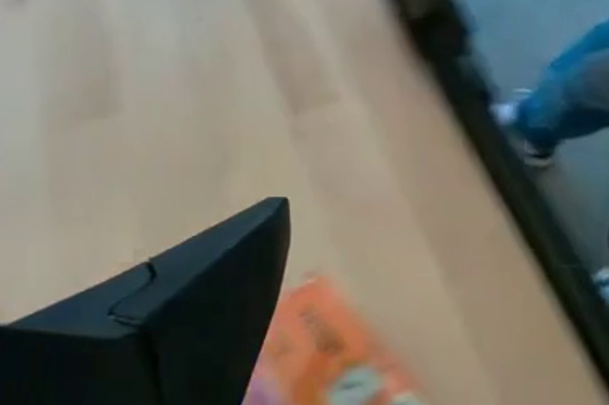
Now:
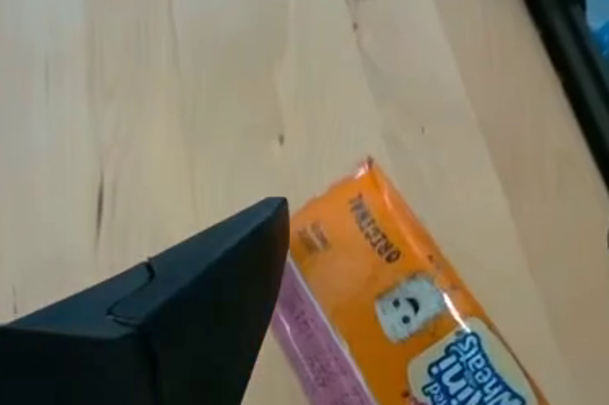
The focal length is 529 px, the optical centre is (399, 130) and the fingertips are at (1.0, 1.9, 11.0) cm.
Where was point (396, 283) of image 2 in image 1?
[341, 371]
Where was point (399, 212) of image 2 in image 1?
[340, 313]
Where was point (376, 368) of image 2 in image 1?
out of view
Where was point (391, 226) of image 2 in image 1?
[334, 325]
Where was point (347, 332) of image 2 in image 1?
out of view
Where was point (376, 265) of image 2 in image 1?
[325, 358]
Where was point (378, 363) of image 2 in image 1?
out of view
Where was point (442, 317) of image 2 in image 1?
[380, 394]
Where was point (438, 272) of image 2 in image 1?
[377, 357]
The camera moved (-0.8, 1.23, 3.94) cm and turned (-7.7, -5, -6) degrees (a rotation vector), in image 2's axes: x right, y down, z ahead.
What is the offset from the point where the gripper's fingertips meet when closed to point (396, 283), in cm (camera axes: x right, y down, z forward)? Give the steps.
Same point in image 1: (341, 371)
Lens distortion: small
Without the rotation = (341, 371) rotated by (7.7, 5, 6) degrees = (369, 284)
Shift in x = 369 − 396 = -27 px
Pixels from centre = 369 − 399 = -30 px
Depth = (focal length × move right − pixels from centre × move ahead) / shift = (529 × (-0.8) − (-30) × 3.94) / (-27) = (-423.2 − (-118.2)) / (-27) = -305 / (-27) = 11.3 cm
Right of the camera = (x − centre x) × depth / focal length = (396 − 399) × 11.3 / 529 = -0.1 cm
Down from the camera = (y − centre y) × depth / focal length = (283 − 130) × 11.3 / 529 = 3.3 cm
Offset = (right, down, depth) − fingertips = (-0.1, 3.3, 11.3) − (1.0, 1.9, 11.0) = (-1.1, 1.4, 0.3) cm
Between the fingers? maybe
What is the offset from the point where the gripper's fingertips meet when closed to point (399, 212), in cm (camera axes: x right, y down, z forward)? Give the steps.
Same point in image 1: (340, 313)
Lens distortion: small
Without the rotation = (340, 313) rotated by (7.7, 5, 6) degrees = (373, 231)
Shift in x = 373 − 399 = -26 px
Pixels from centre = 373 − 399 = -26 px
Depth = (focal length × move right − pixels from centre × move ahead) / shift = (529 × (-0.8) − (-26) × 3.94) / (-26) = (-423.2 − (-102.44)) / (-26) = -320.76 / (-26) = 12.3 cm
Right of the camera = (x − centre x) × depth / focal length = (399 − 399) × 12.3 / 529 = 0.0 cm
Down from the camera = (y − centre y) × depth / focal length = (212 − 130) × 12.3 / 529 = 1.9 cm
Offset = (right, down, depth) − fingertips = (0.0, 1.9, 12.3) − (1.0, 1.9, 11.0) = (-1.0, 0.0, 1.3) cm
Between the fingers? maybe
